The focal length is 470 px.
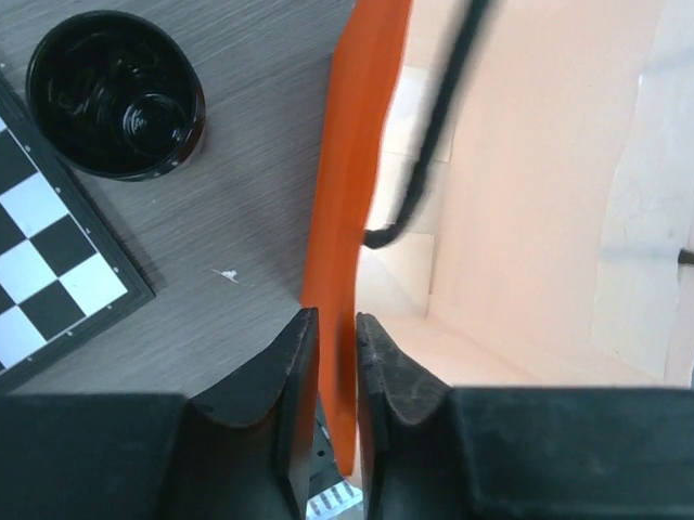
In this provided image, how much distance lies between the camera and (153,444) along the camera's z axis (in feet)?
0.10

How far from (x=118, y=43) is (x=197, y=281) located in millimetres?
181

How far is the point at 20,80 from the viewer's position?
34.7 centimetres

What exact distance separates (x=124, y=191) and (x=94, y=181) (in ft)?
0.07

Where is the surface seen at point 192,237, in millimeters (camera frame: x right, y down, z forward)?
(-125, -18, 377)

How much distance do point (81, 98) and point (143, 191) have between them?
0.09 metres

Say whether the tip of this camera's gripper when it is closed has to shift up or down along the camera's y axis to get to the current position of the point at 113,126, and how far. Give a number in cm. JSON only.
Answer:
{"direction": "up", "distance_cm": 11.2}

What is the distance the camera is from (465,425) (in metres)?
0.03

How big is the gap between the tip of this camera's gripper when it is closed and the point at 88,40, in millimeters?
227

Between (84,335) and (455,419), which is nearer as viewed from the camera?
(455,419)

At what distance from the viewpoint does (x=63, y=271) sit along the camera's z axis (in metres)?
0.34

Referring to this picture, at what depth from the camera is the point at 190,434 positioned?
35 mm

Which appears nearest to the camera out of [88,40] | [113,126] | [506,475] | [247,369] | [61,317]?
[506,475]

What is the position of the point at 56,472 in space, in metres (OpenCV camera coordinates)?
(-0.019, 0.014, 0.030)

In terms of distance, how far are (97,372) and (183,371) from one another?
0.07 meters

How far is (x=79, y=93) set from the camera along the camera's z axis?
0.926 ft

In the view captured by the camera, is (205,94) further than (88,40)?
Yes

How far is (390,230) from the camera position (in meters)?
0.39

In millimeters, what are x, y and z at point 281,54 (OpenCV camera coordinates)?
(-53, -165, 375)

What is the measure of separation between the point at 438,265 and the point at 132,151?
0.25 meters

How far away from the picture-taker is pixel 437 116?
0.38m

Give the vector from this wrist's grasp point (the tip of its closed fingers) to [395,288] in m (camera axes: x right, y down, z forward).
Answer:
(0.045, 0.005, 0.247)

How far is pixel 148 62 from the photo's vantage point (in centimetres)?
29.1

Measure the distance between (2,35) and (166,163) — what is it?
0.684ft

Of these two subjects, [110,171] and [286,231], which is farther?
[286,231]

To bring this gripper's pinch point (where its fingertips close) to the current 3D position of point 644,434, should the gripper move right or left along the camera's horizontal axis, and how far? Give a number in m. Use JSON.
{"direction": "right", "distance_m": 0.025}

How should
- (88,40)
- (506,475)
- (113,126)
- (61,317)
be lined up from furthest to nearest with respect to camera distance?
1. (61,317)
2. (113,126)
3. (88,40)
4. (506,475)
